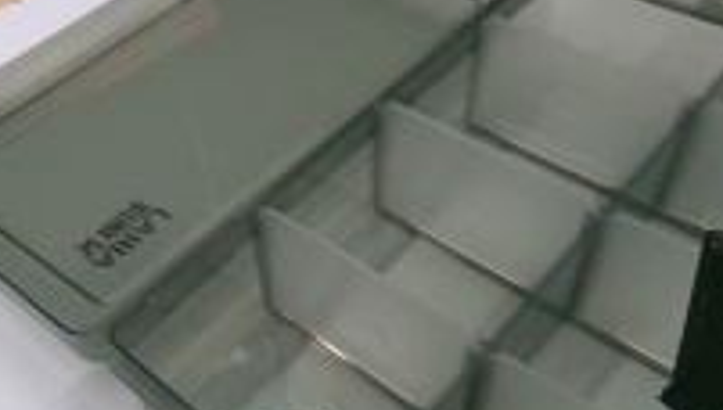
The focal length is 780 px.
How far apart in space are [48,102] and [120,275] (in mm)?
94

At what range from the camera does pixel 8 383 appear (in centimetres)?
20.1

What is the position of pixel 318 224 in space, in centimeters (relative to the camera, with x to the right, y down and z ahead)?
(-1.4, 0.6, 23.9)

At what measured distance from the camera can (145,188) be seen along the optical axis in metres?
0.25

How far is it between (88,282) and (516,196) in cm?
12.4

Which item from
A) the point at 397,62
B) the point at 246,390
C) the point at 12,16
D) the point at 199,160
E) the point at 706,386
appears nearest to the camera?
the point at 706,386

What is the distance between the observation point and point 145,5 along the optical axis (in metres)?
0.33

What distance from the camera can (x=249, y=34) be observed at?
12.23 inches

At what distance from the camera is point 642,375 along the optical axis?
0.672 feet

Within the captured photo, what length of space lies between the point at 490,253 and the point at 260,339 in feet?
0.22

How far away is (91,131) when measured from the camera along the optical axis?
272mm

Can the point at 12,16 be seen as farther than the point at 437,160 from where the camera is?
Yes

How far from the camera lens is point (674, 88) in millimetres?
215

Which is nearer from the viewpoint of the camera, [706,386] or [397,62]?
[706,386]

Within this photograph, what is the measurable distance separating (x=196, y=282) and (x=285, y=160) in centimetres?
8.9

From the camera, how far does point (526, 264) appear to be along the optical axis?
0.707 ft

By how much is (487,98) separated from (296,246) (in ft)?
0.33

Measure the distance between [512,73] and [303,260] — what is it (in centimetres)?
9.7

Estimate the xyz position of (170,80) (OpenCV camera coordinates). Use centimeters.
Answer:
(-7.2, -4.7, 29.1)

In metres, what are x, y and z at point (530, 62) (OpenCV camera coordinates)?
(0.047, -0.041, 0.239)

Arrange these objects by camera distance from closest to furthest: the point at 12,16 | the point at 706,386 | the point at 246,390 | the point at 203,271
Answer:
the point at 706,386
the point at 203,271
the point at 246,390
the point at 12,16

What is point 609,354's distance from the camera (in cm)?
20.9

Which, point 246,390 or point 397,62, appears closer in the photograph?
point 246,390
